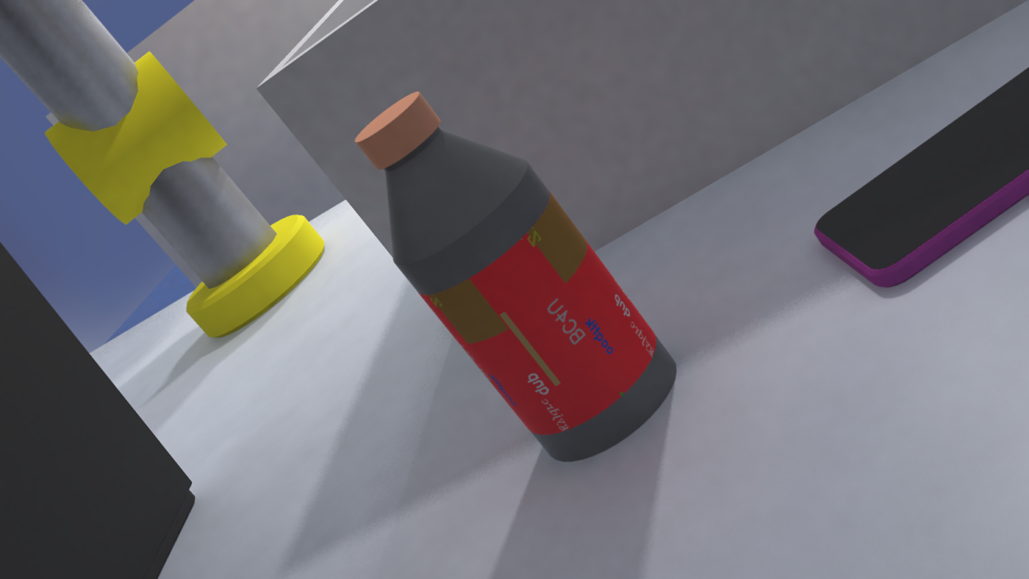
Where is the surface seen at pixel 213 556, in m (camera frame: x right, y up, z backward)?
(-0.156, -0.139, -0.649)

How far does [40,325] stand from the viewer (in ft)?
2.235

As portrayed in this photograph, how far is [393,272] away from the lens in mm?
873

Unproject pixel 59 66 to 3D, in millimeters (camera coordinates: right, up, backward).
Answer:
(-342, 168, -940)

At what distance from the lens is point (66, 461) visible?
64.9 centimetres

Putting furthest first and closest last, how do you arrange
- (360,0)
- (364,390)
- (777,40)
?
(360,0)
(364,390)
(777,40)

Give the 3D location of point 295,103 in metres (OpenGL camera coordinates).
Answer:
(-0.113, 0.095, -0.643)

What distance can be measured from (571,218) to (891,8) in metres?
0.188

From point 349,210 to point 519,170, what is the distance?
692mm

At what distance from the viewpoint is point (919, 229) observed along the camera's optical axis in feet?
1.474

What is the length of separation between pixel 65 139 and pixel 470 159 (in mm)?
622

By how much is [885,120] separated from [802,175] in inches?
1.71

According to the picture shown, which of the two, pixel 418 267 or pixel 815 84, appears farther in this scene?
pixel 815 84

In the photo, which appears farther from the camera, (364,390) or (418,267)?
(364,390)

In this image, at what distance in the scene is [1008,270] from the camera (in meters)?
0.409

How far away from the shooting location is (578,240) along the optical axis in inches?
18.64

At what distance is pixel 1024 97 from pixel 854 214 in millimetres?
77

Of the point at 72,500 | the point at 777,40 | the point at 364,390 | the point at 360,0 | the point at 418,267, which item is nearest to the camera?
the point at 418,267

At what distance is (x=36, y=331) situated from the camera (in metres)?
0.676

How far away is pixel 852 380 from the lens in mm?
414

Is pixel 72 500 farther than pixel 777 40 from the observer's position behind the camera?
Yes

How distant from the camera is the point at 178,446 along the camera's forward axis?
858 mm

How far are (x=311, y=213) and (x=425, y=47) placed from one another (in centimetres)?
91.9
